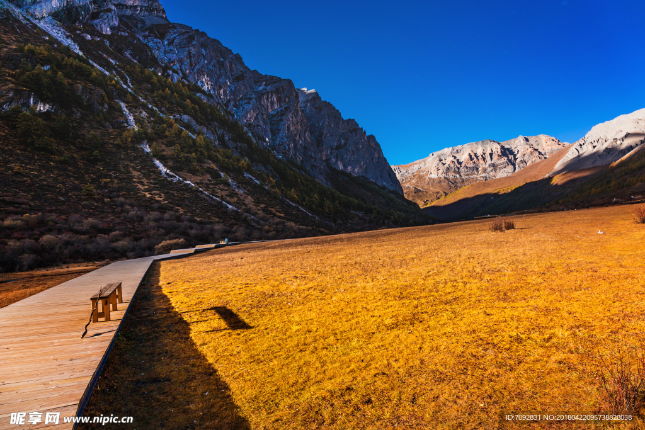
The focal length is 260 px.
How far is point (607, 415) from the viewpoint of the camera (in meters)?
3.05

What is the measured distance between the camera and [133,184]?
1893 inches

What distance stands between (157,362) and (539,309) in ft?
28.6

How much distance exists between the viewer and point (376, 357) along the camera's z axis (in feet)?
16.1

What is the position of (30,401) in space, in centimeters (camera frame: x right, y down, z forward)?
(-402, 257, 355)

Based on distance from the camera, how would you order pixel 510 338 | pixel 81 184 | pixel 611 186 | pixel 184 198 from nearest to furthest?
pixel 510 338 → pixel 81 184 → pixel 184 198 → pixel 611 186

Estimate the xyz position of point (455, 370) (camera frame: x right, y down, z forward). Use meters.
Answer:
(2.20, 2.58, 4.27)

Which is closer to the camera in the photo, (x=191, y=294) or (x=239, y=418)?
(x=239, y=418)

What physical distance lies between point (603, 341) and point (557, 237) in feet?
48.6

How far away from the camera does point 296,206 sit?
74312 mm

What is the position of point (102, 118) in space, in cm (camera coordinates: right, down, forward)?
(-5289, -2331, 6191)

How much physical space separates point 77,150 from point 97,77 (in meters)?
34.0

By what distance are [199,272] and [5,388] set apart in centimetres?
1087

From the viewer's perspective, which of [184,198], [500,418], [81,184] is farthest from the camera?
[184,198]

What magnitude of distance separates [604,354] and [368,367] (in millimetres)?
3833

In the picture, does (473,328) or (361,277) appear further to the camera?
(361,277)

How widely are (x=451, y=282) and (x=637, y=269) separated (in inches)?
223

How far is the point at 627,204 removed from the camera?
1297 inches

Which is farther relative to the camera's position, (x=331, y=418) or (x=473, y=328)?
(x=473, y=328)

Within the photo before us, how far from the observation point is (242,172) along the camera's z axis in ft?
246

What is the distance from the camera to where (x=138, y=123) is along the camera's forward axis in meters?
67.4

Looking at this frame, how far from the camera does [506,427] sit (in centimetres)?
309

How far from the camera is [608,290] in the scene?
677 cm
